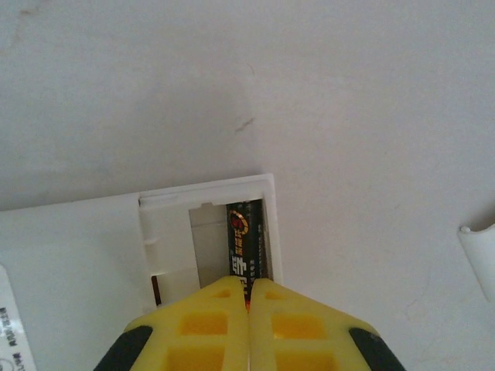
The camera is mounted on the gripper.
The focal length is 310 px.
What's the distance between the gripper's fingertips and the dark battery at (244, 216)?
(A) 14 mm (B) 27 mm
(B) 27 mm
